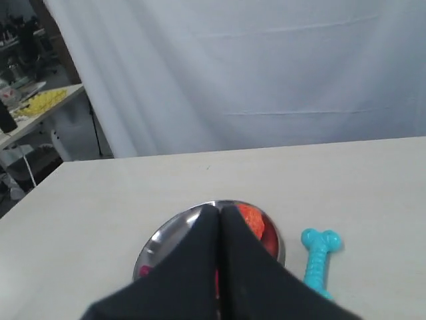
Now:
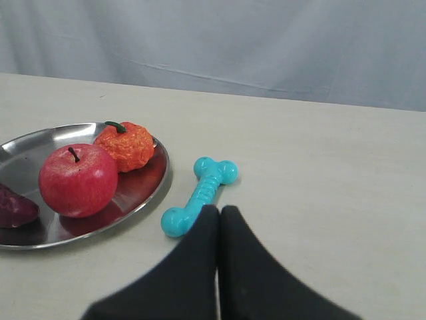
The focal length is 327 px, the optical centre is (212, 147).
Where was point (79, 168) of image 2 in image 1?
hidden
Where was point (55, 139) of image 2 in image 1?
[188, 221]
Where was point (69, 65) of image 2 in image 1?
[169, 128]
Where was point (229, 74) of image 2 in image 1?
[309, 106]
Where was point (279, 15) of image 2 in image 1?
[349, 45]
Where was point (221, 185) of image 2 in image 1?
[328, 253]
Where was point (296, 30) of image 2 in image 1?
[369, 54]
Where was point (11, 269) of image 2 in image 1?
out of view
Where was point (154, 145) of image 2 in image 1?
[263, 219]
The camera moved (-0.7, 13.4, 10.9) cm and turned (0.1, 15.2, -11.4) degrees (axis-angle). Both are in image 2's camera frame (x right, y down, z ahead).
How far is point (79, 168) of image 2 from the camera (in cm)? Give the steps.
In image 1: hidden, so can't triangulate
Estimated depth ≈ 34.7 cm
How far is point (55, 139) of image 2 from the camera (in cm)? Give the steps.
In image 1: (188, 221)
Lens distortion: small
Corrected for the turn = (188, 221) rotated by (-0.1, -15.2, 11.4) degrees = (82, 211)
Parallax in y = 211 - 139 = 72 px
Pixels from centre = 211 - 147 = 64 px
Depth = (focal length · move down - pixels from centre · move ahead) / parallax = (327 · 13.4 - 64 · 10.9) / 72 = (4381.8 - 697.6) / 72 = 3684.2 / 72 = 51.2 cm
